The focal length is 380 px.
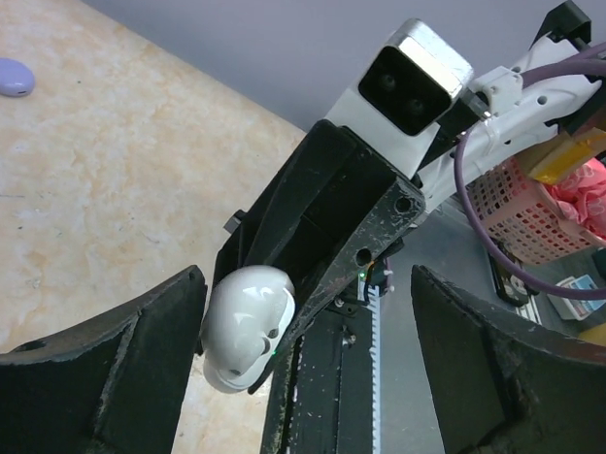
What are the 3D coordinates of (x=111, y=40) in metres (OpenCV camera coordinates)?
(-0.298, -0.290, 0.585)

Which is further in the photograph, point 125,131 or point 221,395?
point 125,131

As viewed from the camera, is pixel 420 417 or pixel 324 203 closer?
pixel 324 203

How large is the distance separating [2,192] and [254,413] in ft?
1.155

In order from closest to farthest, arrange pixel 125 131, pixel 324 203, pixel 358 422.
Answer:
1. pixel 324 203
2. pixel 358 422
3. pixel 125 131

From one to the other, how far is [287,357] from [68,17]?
1.920 ft

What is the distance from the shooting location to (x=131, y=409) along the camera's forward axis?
88 millimetres

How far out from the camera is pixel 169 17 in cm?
64.8

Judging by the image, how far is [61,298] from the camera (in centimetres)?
36.9

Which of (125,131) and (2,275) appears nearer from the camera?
(2,275)

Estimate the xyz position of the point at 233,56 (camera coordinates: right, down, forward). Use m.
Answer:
(-0.127, -0.311, 0.690)

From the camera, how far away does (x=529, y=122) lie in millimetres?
339

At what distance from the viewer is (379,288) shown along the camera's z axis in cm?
61.5

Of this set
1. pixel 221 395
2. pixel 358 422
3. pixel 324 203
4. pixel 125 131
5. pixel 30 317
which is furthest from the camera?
pixel 125 131

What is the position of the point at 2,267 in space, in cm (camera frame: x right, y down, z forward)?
(-28.3, 3.8, 35.6)

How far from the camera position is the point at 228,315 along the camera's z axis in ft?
0.448

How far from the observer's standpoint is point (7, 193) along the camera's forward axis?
39.1cm

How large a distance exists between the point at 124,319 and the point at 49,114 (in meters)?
0.485

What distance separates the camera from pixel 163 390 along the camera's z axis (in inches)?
4.21

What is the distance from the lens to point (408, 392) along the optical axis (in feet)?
1.760

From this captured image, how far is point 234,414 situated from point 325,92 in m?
0.573

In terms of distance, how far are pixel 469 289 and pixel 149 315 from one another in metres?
0.762
